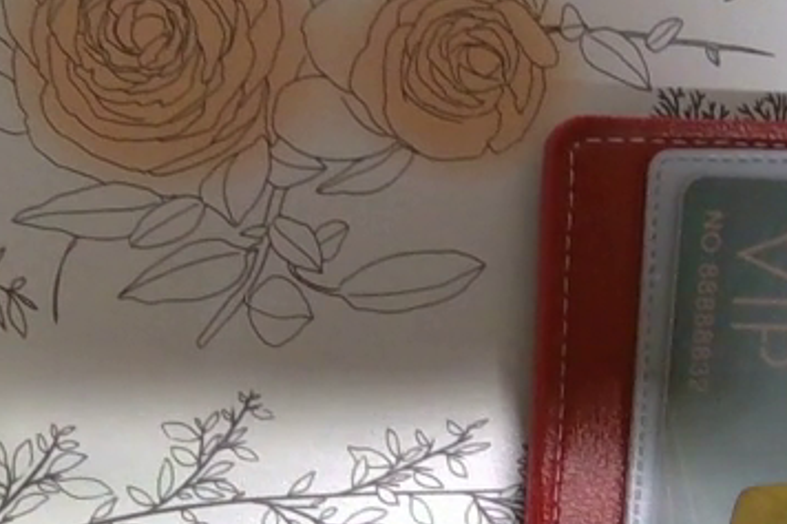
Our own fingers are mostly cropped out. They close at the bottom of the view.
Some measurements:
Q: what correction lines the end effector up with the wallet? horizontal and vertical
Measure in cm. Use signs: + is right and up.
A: 6, 1
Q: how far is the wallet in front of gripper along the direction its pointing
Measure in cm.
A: 3
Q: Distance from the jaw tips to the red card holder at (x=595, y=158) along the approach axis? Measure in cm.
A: 4
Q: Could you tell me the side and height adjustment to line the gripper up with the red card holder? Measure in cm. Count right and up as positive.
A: 3, 3
